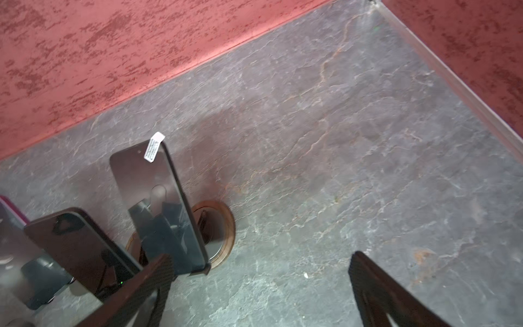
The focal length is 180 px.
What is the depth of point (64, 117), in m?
0.500
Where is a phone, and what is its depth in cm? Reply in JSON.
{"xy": [148, 182], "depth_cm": 19.8}
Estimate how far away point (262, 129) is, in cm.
32.1
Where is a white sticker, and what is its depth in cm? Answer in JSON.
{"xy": [158, 136], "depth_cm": 18.8}
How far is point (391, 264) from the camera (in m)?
0.208
